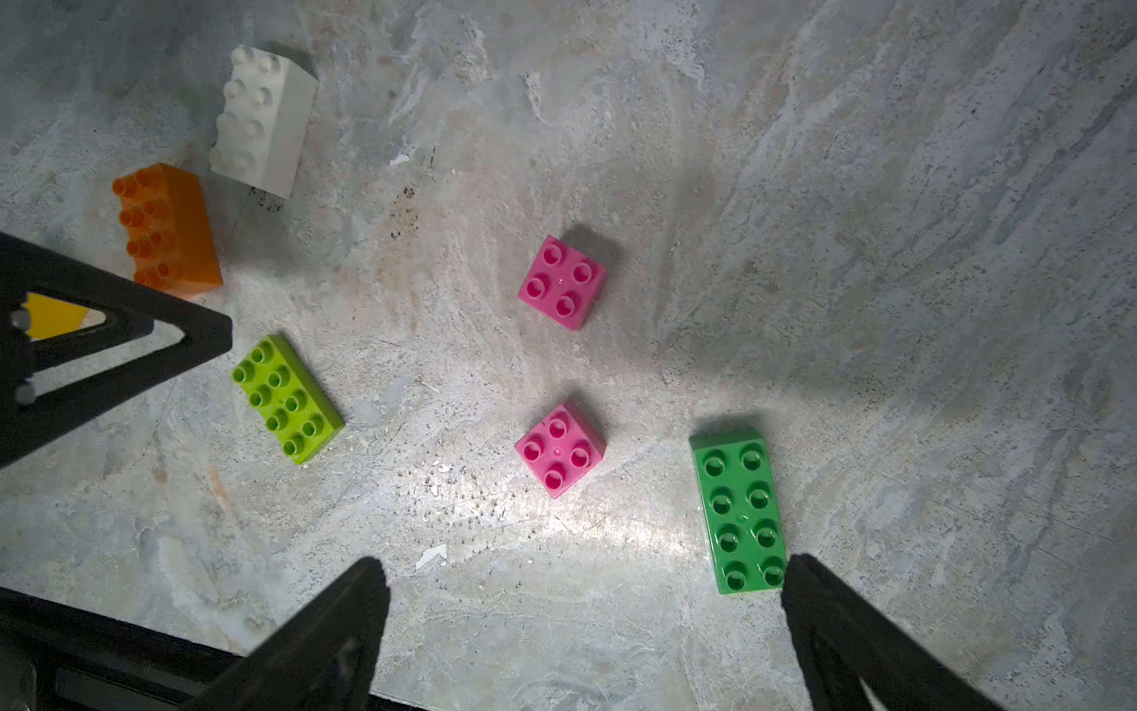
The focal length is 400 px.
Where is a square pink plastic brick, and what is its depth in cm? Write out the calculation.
Pixel: (562, 445)
Opposite edges: (533, 472), (589, 425)
Size in the image = sqrt((589 - 533)^2 + (472 - 425)^2) = 73 px
Actual size ≈ 3.4 cm
Depth = focal length * actual size / size in the image = 400 * 3.4 / 73 = 18.6 cm
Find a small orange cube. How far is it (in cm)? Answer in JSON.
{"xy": [163, 218], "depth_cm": 21.7}
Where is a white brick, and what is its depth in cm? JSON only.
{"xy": [270, 90], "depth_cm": 20.5}
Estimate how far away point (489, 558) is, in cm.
21.6
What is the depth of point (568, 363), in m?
0.208
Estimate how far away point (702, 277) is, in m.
0.198
